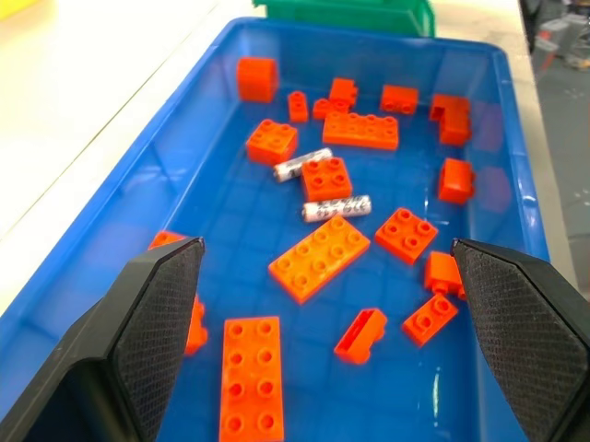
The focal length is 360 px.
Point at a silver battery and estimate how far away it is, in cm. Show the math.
Position in the image: (289, 169)
Edges: (274, 175), (332, 153)
Apparent span = √((332 − 274)² + (175 − 153)²) = 62 px
Real span ≈ 4.6 cm
Depth = focal length × real span ÷ apparent span = 360 × 4.6 ÷ 62 = 26.7 cm
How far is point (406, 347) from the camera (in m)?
0.192
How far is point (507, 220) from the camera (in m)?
0.192
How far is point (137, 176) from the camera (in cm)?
20.7
